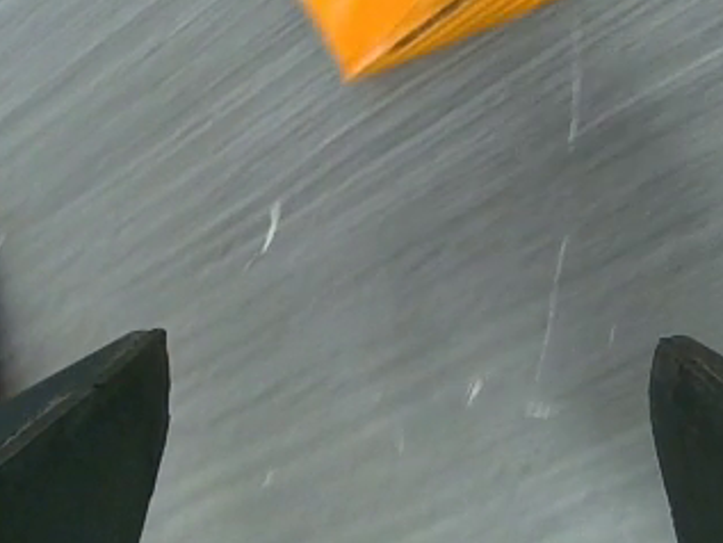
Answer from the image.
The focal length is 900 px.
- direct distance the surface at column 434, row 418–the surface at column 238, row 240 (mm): 74
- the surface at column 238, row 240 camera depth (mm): 253
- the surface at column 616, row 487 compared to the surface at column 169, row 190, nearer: surface at column 616, row 487
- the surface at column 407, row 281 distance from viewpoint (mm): 232
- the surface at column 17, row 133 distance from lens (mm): 285
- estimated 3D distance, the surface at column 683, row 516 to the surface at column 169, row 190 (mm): 177
